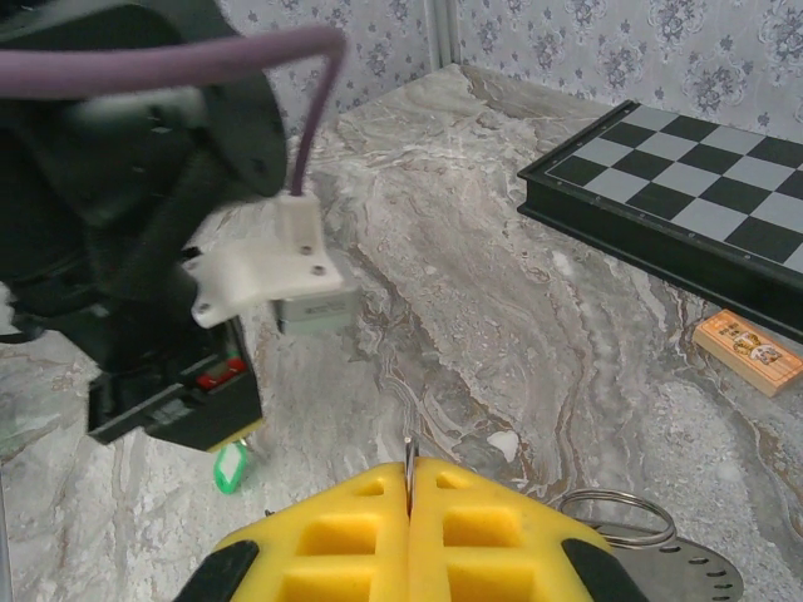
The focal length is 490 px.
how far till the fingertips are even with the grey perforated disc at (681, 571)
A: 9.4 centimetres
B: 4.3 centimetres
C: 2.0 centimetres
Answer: A: 9.4 centimetres
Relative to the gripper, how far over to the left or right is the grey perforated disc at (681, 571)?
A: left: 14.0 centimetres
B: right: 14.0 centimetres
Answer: B: right: 14.0 centimetres
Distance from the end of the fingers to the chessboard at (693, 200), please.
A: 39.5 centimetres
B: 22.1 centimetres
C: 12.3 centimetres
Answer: A: 39.5 centimetres
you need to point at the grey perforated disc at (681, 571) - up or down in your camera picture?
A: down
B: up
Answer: A: down
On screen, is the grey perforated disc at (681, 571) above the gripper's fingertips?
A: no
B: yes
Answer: A: no
